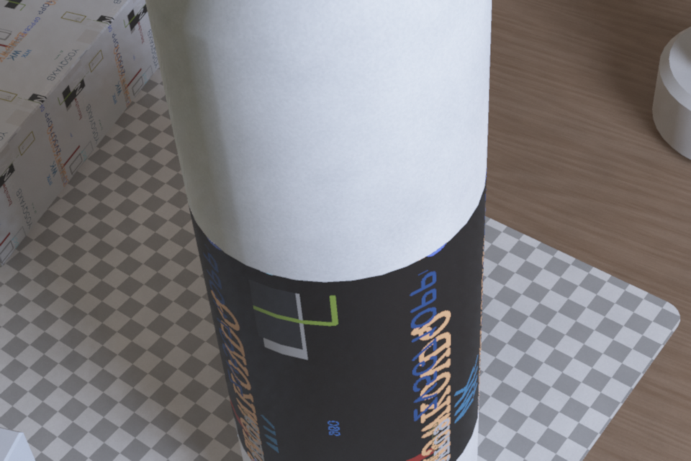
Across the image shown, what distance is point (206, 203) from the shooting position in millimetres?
341

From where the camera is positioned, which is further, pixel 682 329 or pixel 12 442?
pixel 682 329

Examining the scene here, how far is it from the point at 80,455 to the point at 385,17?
0.272 m

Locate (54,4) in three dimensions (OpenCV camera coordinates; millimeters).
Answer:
(-140, -109, 608)

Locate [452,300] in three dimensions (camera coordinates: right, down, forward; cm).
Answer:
(3.1, 2.0, 36.8)

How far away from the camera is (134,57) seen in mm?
625

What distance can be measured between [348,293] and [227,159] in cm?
5.3

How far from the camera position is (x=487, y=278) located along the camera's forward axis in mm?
542

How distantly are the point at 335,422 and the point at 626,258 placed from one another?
20.5cm

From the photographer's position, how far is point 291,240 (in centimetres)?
33.0

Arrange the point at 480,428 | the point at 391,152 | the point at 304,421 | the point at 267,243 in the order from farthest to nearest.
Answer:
the point at 480,428, the point at 304,421, the point at 267,243, the point at 391,152

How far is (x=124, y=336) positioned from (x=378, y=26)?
0.282 meters

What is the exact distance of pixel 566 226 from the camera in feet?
1.837

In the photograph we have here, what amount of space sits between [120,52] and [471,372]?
28.4cm

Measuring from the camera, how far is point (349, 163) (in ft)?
1.013

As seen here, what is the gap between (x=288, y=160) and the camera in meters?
0.308

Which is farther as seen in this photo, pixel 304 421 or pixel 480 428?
pixel 480 428

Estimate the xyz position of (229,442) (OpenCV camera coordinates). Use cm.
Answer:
(-4.5, 8.3, 49.2)

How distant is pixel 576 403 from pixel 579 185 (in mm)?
121

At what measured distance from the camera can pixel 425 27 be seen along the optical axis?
0.288 meters

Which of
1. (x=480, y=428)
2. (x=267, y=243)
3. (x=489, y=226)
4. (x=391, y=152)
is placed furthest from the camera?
(x=489, y=226)

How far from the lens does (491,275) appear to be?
0.543 m
